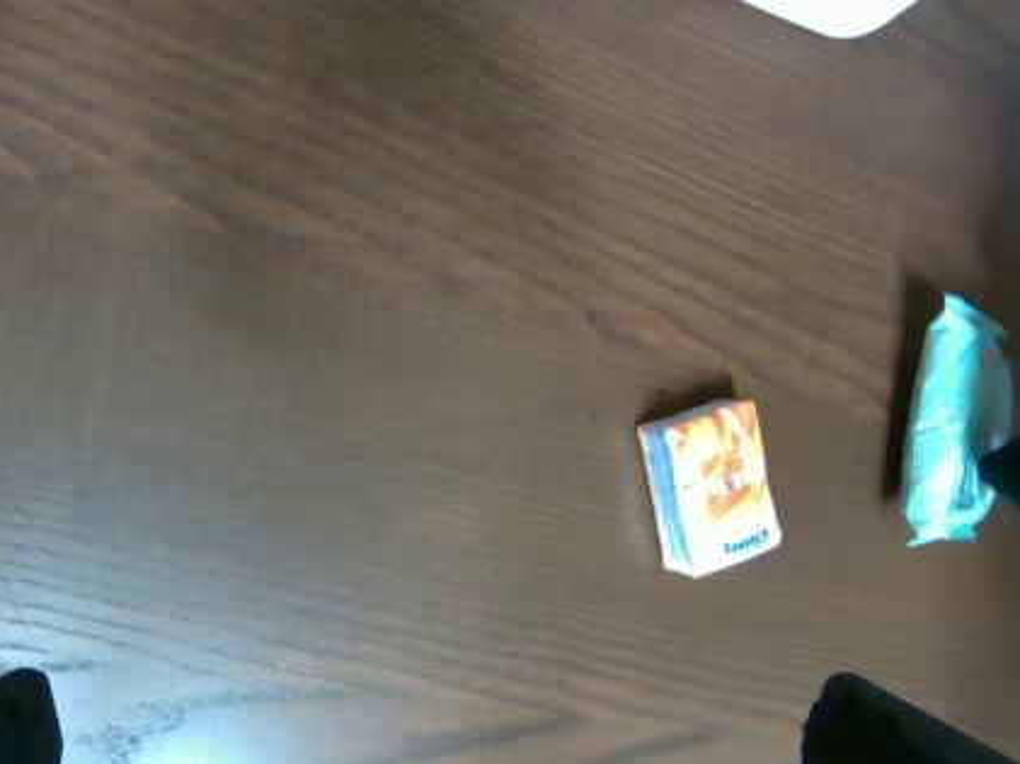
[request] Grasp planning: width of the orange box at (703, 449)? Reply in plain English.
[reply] To fit around the orange box at (703, 449), the fingers should spread 55 mm.
